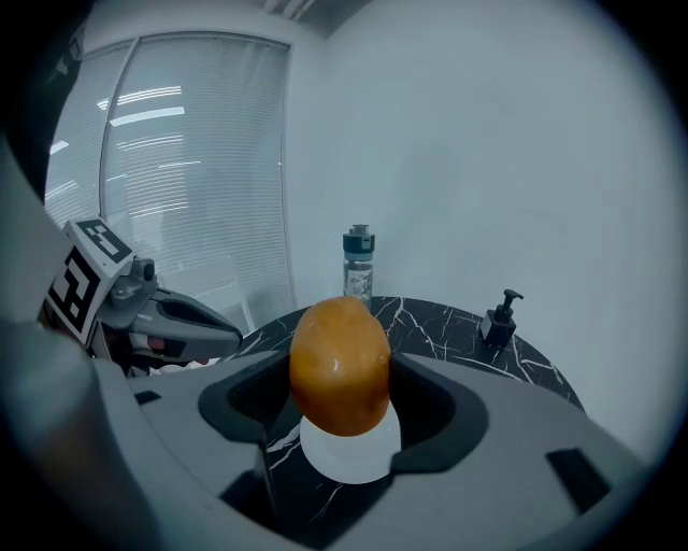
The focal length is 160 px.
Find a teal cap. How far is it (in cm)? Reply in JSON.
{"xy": [359, 244], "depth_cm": 32.1}
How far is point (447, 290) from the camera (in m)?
0.546
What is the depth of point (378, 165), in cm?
60.9
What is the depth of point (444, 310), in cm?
48.0
